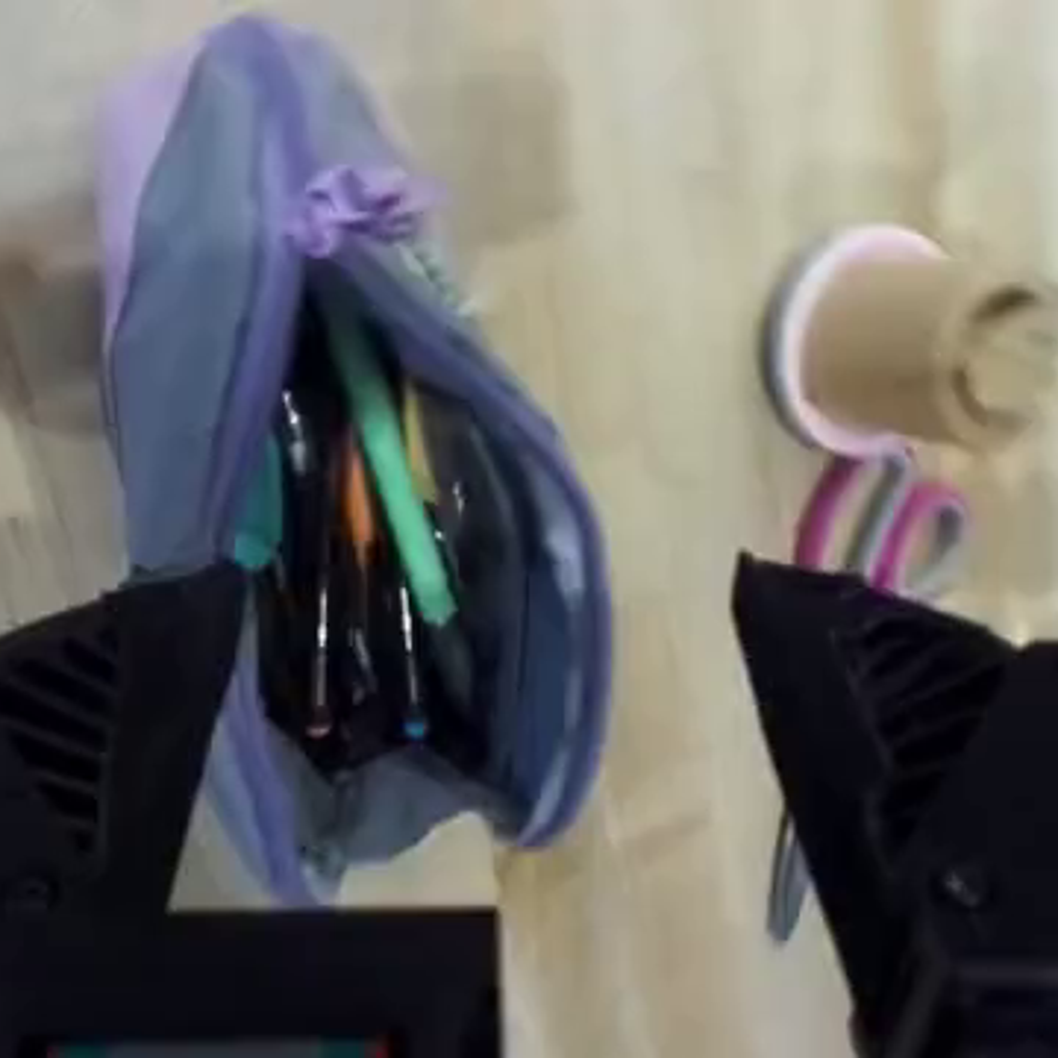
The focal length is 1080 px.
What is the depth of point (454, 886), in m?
0.376
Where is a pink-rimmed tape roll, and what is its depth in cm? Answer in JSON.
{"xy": [877, 239], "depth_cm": 36.3}
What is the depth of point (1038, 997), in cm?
10.0
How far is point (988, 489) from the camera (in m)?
0.436
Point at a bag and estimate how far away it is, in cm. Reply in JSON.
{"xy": [271, 263], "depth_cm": 20.8}
